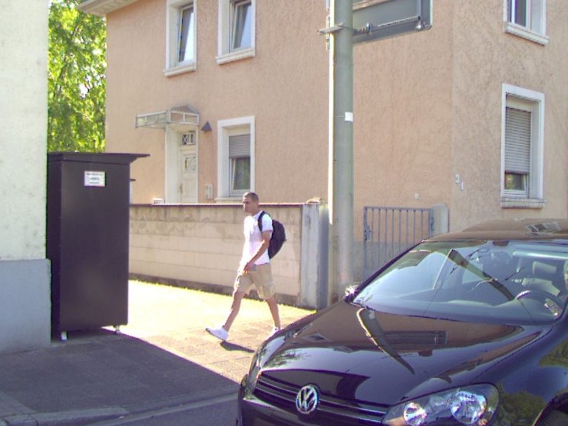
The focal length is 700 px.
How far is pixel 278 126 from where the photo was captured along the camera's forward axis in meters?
15.5

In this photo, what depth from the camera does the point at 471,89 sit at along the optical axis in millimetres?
12787

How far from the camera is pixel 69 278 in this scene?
7.24 m

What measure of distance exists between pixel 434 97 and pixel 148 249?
231 inches

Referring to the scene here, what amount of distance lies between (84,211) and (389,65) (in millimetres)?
7787

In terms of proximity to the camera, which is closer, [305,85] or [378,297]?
[378,297]

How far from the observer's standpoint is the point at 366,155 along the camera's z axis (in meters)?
13.8

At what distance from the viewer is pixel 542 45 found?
48.0ft

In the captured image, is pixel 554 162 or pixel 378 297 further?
pixel 554 162

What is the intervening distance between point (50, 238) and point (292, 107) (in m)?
8.54

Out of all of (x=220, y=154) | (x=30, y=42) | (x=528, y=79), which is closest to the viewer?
(x=30, y=42)

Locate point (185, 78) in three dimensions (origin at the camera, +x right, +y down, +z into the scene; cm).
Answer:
(-254, -332, 1780)

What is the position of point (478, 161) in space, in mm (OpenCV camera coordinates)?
(3490, -900, 13023)

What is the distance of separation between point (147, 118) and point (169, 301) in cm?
833

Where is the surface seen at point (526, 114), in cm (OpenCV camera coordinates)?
(488, -193, 1468)

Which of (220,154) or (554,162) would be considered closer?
(554,162)

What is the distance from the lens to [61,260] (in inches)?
285

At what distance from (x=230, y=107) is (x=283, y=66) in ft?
6.21

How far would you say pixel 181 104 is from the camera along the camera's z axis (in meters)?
17.6

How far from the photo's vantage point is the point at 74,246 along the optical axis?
725cm

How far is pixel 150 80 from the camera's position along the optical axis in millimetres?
18943

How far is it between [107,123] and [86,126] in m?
7.66

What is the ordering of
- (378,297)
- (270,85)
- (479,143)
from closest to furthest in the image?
(378,297)
(479,143)
(270,85)
